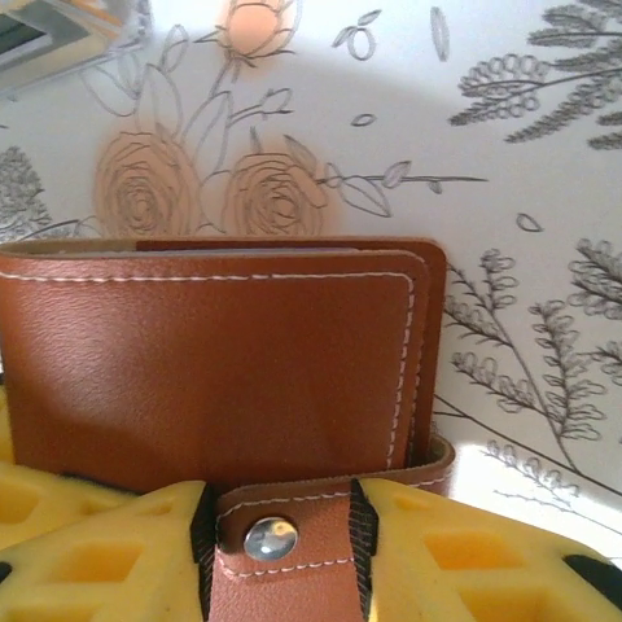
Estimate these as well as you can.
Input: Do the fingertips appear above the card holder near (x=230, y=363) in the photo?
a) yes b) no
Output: b
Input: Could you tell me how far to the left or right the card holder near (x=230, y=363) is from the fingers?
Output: left by 0.9 cm
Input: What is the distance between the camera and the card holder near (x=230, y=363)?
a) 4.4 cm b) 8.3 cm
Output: b
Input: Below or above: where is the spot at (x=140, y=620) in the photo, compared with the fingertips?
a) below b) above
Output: a
